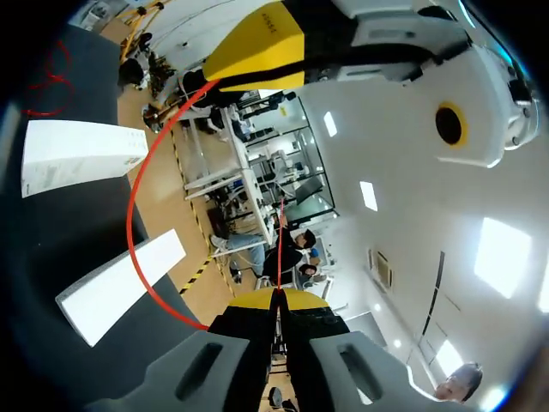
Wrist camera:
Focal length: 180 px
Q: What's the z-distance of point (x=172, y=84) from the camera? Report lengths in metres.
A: 1.30 metres
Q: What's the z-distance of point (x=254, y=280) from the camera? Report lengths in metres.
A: 3.07 metres
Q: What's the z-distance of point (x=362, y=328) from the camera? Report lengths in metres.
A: 4.29 metres
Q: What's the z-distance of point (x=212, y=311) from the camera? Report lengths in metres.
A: 1.56 metres
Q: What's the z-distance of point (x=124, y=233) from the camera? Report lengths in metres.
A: 0.28 metres
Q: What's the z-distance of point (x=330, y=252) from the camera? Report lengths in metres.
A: 4.73 metres
